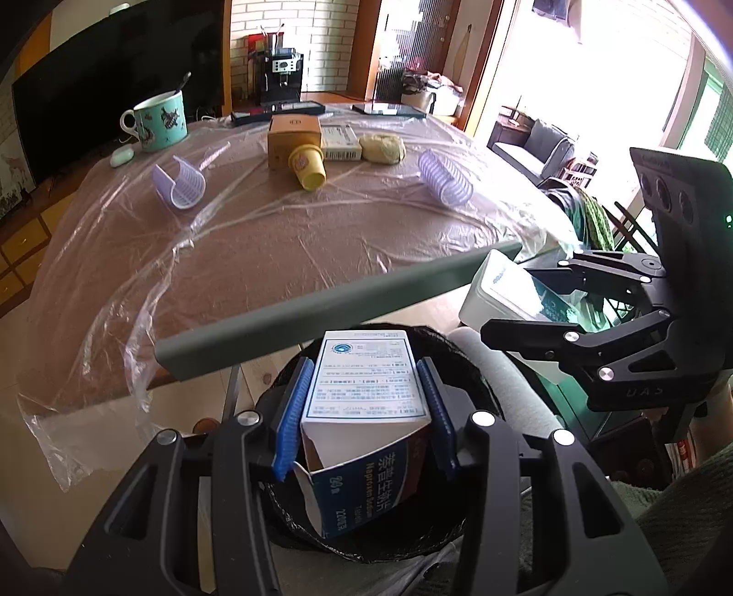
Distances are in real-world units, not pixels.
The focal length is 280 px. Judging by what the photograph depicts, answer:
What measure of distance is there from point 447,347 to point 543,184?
955 mm

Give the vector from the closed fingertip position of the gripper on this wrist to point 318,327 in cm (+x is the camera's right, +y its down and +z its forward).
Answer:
(-2.8, -1.8, 4.0)

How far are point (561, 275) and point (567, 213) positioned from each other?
0.818m

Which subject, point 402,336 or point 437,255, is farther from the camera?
point 437,255

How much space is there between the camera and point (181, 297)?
166 millimetres

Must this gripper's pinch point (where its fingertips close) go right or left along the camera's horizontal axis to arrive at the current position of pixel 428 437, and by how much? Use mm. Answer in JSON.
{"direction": "right", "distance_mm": 22}

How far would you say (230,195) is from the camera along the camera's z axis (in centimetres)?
23.7

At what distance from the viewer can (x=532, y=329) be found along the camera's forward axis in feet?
0.384

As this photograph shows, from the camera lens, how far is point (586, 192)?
2.491 feet

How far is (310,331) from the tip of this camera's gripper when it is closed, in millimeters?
54

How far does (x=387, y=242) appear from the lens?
0.224 meters

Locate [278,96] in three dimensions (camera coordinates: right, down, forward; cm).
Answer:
(-43.1, -102.2, 109.7)

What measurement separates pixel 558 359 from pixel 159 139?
0.505 m

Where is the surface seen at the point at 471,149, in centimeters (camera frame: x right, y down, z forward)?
(18.1, -25.4, 40.4)

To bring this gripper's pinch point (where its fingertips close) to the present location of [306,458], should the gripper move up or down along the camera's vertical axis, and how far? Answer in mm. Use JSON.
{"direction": "down", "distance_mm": 18}

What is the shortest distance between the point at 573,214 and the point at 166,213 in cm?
104.7

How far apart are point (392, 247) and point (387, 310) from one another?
56 mm

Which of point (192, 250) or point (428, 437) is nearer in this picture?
point (428, 437)

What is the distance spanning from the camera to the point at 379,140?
0.295 meters

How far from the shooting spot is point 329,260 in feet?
0.669

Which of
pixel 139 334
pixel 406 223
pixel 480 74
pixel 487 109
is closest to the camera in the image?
pixel 139 334

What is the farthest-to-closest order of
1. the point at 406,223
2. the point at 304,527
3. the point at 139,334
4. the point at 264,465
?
the point at 406,223
the point at 304,527
the point at 139,334
the point at 264,465

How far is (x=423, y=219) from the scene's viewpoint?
25.1 cm

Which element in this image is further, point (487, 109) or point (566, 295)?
point (487, 109)

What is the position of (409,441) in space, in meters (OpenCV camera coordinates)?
(0.014, 0.045, 0.082)

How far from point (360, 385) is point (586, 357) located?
98mm

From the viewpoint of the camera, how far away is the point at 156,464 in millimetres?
50
